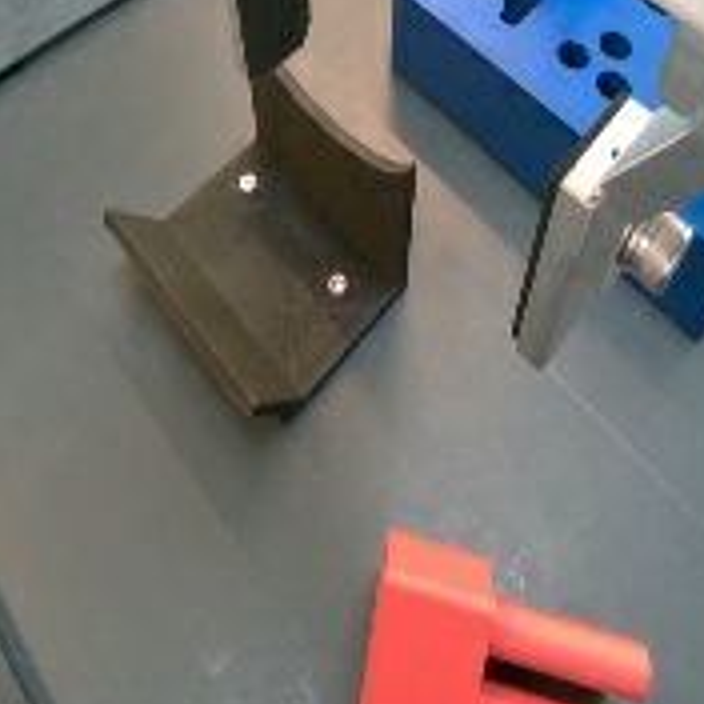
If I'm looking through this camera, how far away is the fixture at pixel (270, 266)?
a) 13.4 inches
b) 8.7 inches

a

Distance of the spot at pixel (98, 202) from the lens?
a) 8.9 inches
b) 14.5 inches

b

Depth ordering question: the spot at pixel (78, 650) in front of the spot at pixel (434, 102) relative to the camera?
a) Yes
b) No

a

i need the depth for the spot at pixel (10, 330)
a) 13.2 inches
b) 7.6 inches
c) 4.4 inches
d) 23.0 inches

a

